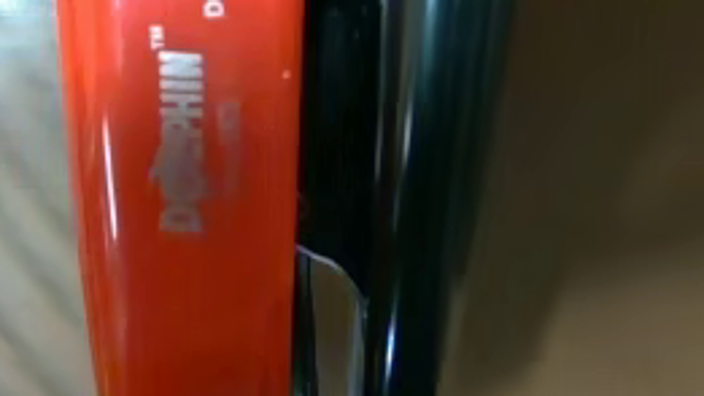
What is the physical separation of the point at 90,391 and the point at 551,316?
64 mm

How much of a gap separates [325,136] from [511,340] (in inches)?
2.00

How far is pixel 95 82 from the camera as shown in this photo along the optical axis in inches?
2.40

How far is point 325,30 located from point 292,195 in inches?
0.70

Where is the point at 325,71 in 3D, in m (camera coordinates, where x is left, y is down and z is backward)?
(0.003, -0.011, -0.079)

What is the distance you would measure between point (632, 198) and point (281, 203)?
0.058 meters

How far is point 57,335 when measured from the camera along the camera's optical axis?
11.7 centimetres

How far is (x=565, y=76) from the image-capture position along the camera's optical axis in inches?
3.95

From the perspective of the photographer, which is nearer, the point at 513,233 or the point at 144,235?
the point at 144,235

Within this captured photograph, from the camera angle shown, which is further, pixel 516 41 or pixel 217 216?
pixel 516 41

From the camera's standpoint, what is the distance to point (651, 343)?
12.1cm

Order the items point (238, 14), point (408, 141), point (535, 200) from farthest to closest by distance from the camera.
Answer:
1. point (535, 200)
2. point (408, 141)
3. point (238, 14)

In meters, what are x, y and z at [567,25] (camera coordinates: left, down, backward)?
(-0.023, -0.019, -0.097)

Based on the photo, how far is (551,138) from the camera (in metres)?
0.104

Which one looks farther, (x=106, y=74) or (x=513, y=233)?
(x=513, y=233)

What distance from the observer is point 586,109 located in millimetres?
103

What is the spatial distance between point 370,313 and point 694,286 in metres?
0.049

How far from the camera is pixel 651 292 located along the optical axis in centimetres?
11.7

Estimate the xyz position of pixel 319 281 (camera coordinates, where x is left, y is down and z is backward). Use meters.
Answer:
(0.004, 0.011, -0.113)

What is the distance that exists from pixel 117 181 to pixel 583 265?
6.9 centimetres

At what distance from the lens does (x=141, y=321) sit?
0.069 meters

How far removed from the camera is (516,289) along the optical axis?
0.380 ft

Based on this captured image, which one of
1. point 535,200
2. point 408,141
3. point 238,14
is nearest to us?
point 238,14
